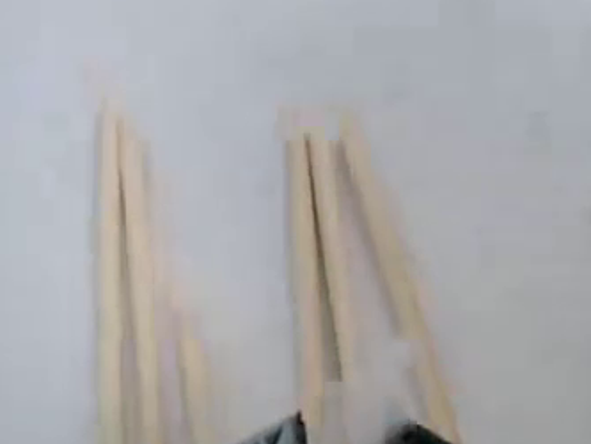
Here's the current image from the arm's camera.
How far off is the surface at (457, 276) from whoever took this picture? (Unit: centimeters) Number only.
17.9
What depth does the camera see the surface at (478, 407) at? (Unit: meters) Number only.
0.170
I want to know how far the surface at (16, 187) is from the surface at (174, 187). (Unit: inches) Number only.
1.7
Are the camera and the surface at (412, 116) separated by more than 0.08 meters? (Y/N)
Y
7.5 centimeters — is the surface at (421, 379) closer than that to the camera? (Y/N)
N
